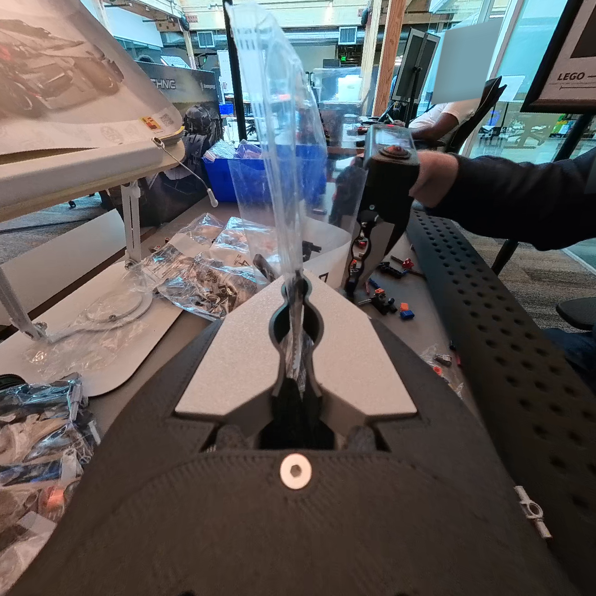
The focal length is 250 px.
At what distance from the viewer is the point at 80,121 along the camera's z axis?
0.226 m

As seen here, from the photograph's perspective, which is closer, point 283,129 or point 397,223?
point 283,129

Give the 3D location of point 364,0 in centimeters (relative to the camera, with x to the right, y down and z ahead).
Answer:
(122.9, -551.1, 463.6)

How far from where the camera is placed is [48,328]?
0.293 m

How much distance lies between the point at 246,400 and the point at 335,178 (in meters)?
0.150

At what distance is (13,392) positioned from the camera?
0.663 ft

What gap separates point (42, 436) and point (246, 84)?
260 mm

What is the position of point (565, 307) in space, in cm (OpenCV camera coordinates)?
(51.2, 1.8, 47.9)

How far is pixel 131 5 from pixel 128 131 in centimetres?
792.2

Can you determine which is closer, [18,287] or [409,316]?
[409,316]

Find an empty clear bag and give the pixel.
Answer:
[281, 154]

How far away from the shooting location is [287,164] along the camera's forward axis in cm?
9.7

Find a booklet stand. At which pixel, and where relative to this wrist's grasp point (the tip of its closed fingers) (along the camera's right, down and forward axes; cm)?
(80, 154), offset (-17.9, -10.2, 5.4)

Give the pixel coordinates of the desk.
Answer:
[193,325]

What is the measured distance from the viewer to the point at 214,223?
1.604 feet

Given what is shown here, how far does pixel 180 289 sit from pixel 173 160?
16.1 cm

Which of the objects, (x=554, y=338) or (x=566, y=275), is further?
(x=566, y=275)

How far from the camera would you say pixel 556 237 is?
0.359 metres

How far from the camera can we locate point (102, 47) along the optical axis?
0.272 m

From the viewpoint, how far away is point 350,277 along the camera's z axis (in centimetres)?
35.7
